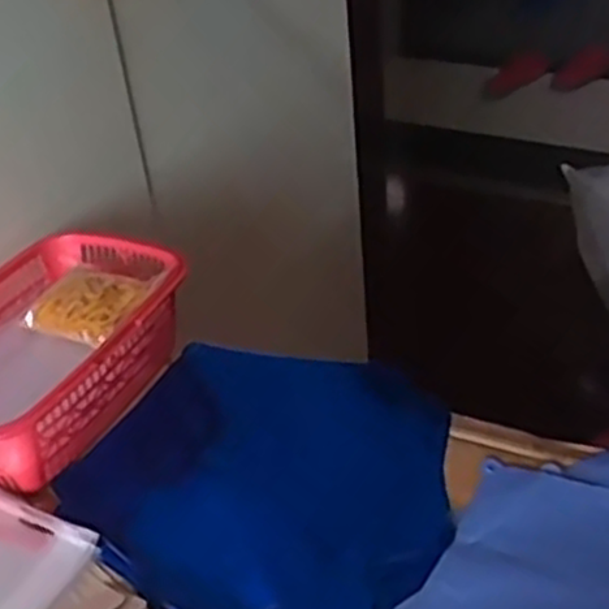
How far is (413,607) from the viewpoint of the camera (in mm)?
511

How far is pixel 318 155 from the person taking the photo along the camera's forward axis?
1.471 m

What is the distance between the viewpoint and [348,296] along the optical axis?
161.2cm

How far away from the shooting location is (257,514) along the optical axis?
0.584 meters

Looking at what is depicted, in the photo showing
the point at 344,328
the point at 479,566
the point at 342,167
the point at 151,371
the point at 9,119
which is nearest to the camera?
the point at 479,566

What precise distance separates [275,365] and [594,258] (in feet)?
4.980

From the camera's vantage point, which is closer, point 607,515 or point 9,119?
point 607,515

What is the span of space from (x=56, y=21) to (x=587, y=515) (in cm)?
54.8

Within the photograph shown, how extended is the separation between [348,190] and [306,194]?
0.069m

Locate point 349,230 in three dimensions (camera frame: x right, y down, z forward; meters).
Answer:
(0.076, -0.125, 1.547)

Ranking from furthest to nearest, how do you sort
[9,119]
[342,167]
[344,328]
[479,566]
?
1. [344,328]
2. [342,167]
3. [9,119]
4. [479,566]

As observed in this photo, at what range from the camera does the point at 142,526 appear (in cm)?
57.5

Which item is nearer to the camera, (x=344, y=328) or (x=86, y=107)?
(x=86, y=107)

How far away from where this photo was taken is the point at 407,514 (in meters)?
0.565

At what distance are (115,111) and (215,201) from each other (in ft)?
2.200

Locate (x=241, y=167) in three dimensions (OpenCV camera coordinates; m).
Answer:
(-0.102, -0.222, 1.464)

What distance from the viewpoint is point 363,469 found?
60.6cm

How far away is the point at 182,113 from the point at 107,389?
0.853m

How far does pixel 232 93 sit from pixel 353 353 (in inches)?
20.83

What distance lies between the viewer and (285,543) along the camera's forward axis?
553 millimetres

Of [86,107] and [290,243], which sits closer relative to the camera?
[86,107]

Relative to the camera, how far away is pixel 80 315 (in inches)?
25.35

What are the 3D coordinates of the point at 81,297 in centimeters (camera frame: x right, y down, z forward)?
(-16.0, -0.5, 64.9)
